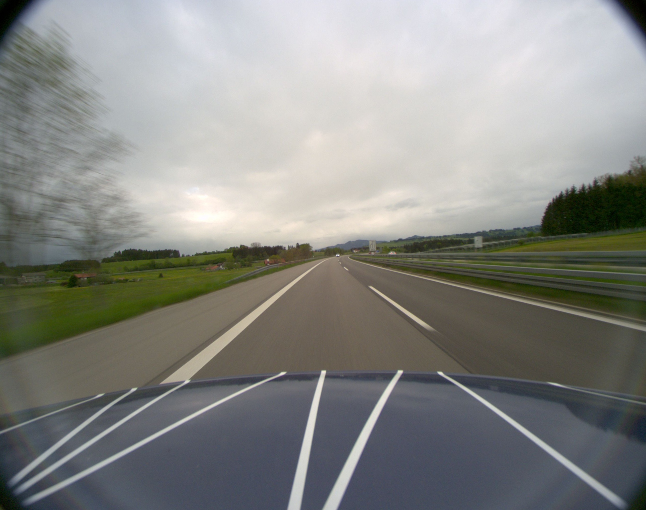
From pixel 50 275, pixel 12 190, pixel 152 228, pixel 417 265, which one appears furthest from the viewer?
pixel 417 265

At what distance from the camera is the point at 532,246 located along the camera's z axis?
64.2m

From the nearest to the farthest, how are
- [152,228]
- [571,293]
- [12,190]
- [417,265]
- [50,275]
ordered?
[571,293] < [12,190] < [50,275] < [152,228] < [417,265]

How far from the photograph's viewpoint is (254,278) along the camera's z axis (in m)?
16.4

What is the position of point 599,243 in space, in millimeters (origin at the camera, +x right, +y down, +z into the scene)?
(60529, -3030, 49996)

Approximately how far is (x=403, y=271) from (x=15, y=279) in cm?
2002

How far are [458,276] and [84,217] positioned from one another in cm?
1777

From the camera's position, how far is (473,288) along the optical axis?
9622mm

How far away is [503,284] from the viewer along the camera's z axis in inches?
336

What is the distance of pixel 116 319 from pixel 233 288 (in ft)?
18.4

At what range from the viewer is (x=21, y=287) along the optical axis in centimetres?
758

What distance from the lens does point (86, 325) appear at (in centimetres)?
526

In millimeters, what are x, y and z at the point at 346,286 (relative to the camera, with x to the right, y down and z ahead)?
(1063, 1431, 10984)

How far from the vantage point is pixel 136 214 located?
12167 millimetres

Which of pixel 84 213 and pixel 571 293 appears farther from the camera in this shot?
pixel 84 213

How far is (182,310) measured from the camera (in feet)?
23.9

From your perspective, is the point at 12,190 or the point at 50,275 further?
the point at 50,275

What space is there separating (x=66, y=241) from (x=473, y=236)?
165ft

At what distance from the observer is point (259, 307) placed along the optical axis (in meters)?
7.51

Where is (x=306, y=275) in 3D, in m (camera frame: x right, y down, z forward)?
(-1.49, 1.45, 18.66)

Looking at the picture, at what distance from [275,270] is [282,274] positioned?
112 inches

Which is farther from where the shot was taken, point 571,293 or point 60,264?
point 60,264

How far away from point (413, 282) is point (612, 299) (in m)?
7.15
